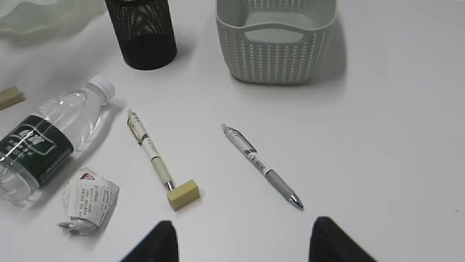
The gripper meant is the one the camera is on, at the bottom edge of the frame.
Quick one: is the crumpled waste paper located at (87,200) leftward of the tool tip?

yes

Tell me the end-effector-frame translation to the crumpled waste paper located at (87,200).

left 14.7 centimetres; down 10.5 centimetres; forward 22.5 centimetres

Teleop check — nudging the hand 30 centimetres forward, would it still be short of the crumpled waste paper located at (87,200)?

no

